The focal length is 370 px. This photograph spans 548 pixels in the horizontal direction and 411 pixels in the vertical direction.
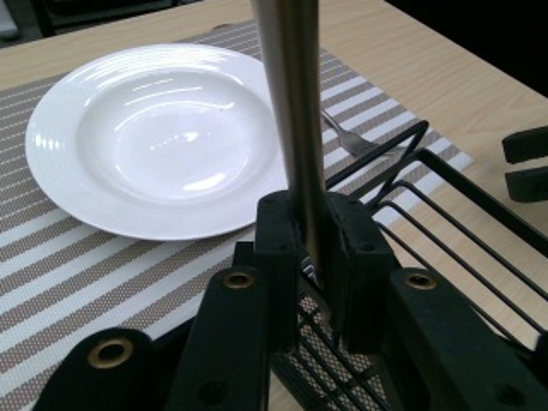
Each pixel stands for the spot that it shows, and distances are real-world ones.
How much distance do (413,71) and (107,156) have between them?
34.3 centimetres

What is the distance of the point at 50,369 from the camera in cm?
20.5

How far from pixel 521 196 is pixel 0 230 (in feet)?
1.177

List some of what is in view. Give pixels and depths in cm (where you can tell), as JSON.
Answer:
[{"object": "steel handle", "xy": [291, 129]}, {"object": "plate", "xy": [146, 136], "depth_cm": 30.6}]

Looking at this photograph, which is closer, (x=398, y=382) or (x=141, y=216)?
(x=398, y=382)

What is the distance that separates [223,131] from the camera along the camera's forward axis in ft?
1.053

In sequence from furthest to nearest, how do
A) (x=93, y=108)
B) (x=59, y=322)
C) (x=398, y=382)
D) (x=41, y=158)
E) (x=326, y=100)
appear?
(x=326, y=100) > (x=93, y=108) > (x=41, y=158) > (x=59, y=322) > (x=398, y=382)

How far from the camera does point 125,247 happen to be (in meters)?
0.254

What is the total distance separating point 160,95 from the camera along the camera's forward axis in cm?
32.8

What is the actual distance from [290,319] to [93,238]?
0.710 ft

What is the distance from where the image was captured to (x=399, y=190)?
31.3cm

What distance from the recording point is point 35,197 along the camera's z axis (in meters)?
0.268

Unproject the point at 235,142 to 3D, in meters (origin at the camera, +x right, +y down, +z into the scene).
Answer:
(-0.032, -0.053, 0.314)

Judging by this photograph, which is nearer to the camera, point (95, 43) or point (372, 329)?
point (372, 329)

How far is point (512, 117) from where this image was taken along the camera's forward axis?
0.398 m

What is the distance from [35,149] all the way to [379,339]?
259 mm

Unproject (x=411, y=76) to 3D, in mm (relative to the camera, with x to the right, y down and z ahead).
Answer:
(157, -147, 420)

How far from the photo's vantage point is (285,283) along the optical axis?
77 mm
